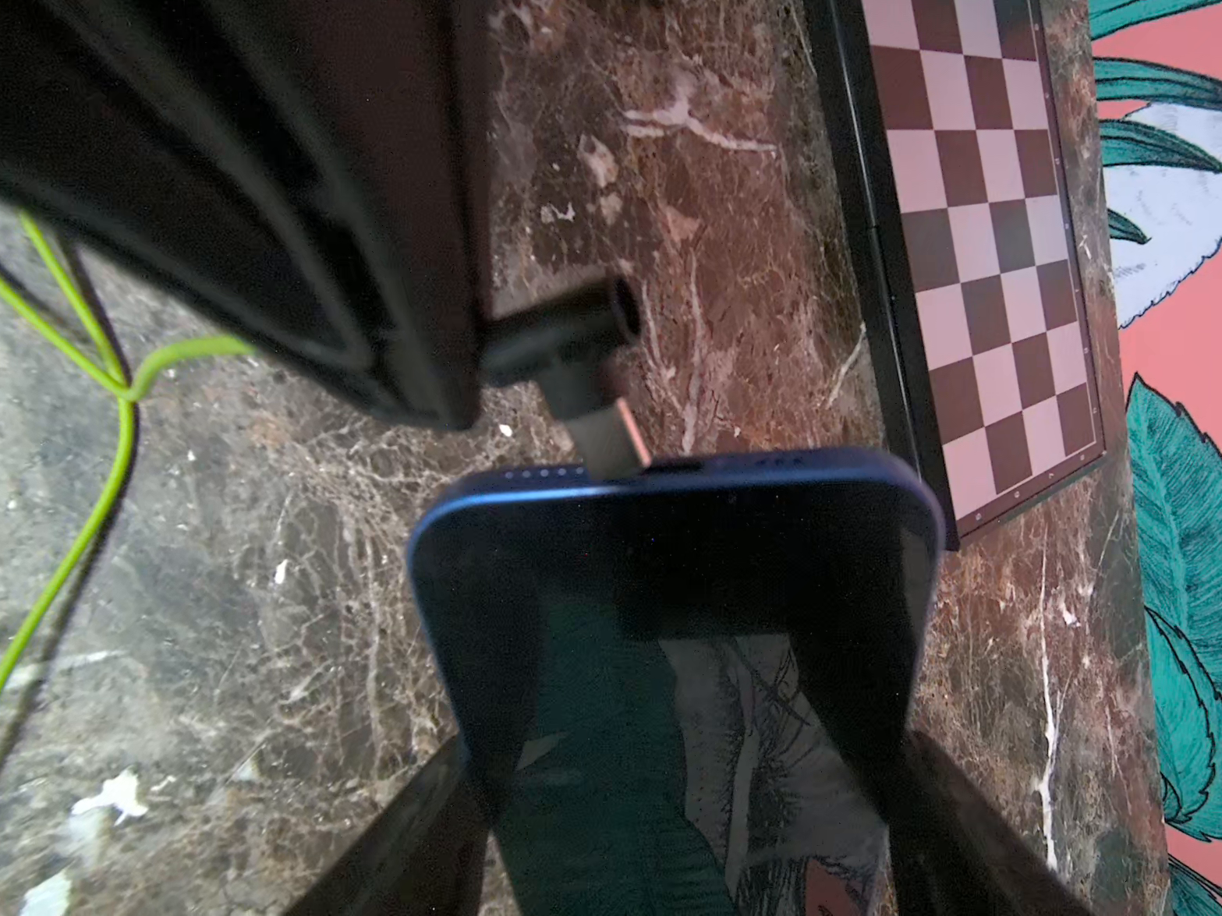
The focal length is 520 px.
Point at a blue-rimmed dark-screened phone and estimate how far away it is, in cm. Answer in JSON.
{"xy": [674, 621], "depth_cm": 7.1}
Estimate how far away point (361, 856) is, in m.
0.065
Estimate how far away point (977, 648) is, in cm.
29.0
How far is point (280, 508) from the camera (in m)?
0.144
